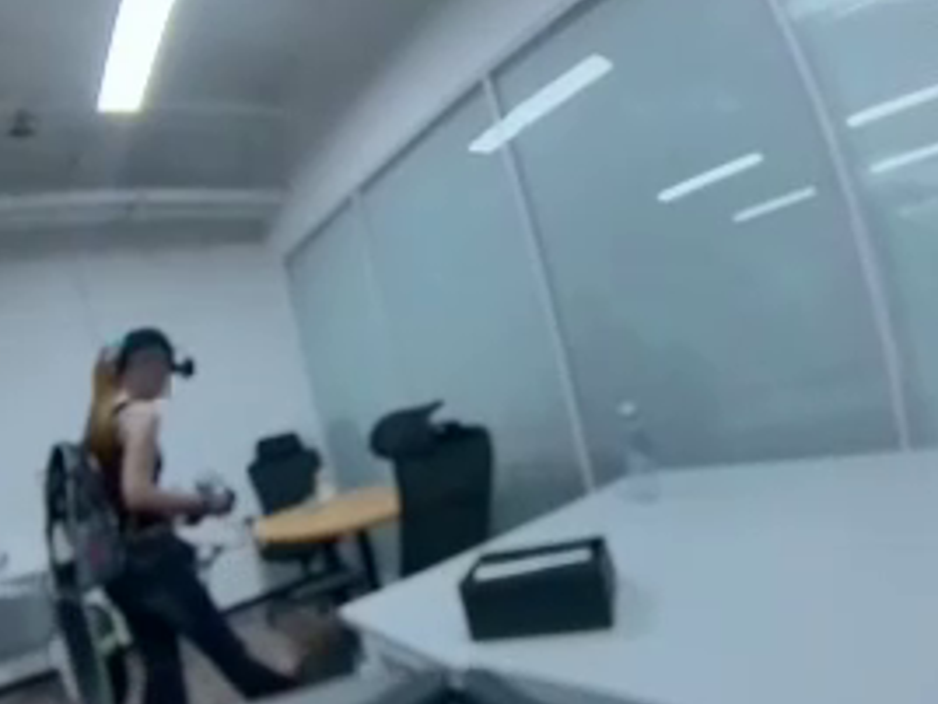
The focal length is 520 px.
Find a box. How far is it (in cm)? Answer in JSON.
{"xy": [537, 586], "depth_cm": 66.8}
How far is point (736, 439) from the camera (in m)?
1.524
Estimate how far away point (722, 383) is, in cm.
152.6
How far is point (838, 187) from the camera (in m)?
1.162
